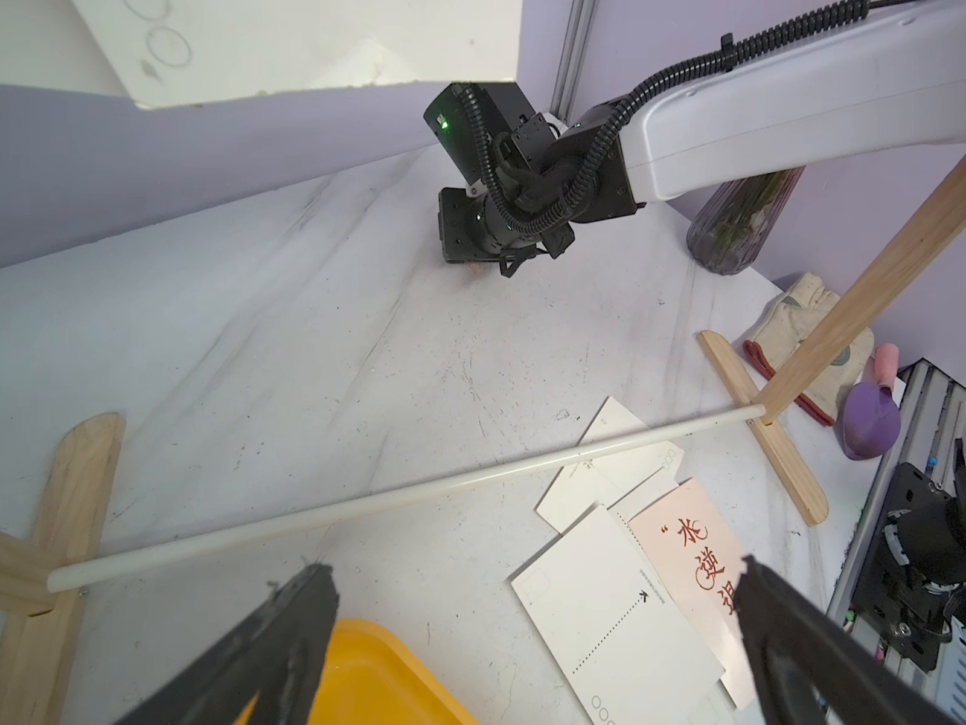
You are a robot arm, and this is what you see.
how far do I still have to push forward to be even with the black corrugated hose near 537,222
That'd be 25.3 cm.

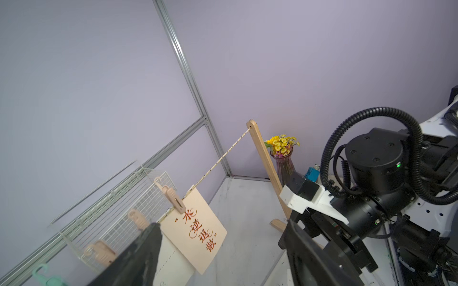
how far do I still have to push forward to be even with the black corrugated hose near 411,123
That'd be 11.0 cm.

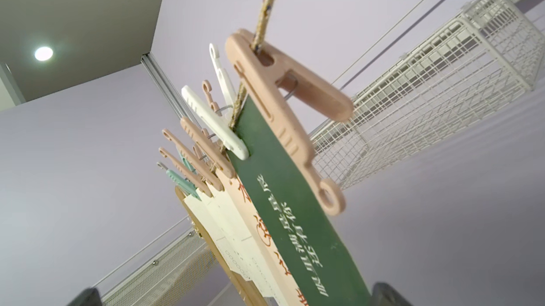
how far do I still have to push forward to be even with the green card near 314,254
That'd be 4.5 cm.

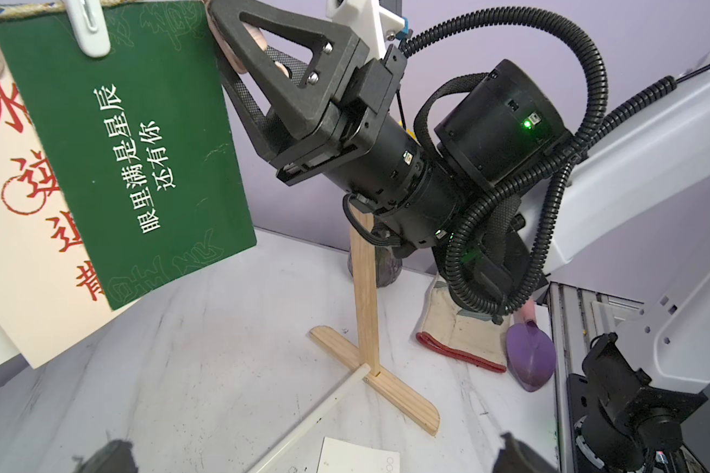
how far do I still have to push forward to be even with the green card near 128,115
That'd be 14.9 cm.

